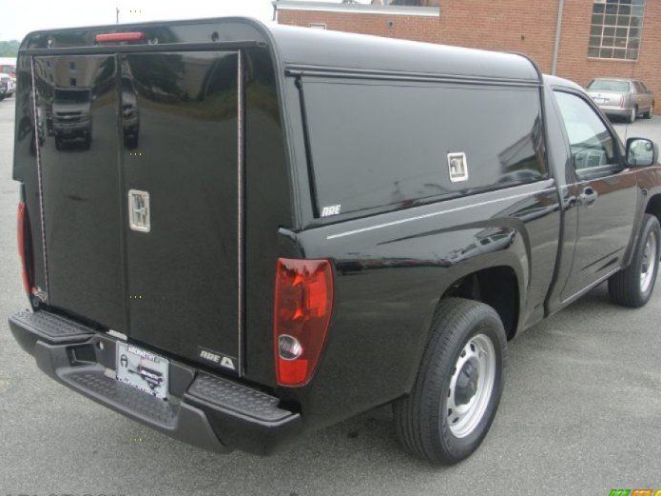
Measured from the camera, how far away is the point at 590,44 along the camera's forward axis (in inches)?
1141

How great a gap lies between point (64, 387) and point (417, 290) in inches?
94.4

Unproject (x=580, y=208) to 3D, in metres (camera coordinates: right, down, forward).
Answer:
(1.55, -0.25, 4.34)

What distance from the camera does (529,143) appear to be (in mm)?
3949

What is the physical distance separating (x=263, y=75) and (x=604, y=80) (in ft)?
80.3

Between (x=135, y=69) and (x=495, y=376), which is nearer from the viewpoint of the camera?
(x=135, y=69)

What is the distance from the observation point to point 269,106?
2505 millimetres

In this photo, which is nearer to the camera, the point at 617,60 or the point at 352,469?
the point at 352,469

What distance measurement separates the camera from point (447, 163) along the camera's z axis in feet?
10.8

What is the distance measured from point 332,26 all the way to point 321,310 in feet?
94.3

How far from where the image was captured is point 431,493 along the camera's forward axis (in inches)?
126

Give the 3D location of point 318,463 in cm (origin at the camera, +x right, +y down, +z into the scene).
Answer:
(-6, 106, 342)

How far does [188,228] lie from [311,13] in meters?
28.3

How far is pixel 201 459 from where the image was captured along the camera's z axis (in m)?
3.42

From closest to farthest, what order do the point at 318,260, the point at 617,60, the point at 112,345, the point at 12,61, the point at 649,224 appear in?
the point at 318,260 → the point at 112,345 → the point at 649,224 → the point at 617,60 → the point at 12,61

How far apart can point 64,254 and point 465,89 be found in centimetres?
216

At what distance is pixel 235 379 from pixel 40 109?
168 cm

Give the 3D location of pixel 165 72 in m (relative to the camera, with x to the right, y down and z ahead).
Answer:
(-0.66, -0.70, 2.79)

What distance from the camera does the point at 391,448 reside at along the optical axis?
355 centimetres

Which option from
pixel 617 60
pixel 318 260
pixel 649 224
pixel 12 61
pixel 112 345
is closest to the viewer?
pixel 318 260

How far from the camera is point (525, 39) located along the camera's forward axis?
28875 mm

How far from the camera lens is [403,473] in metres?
3.35
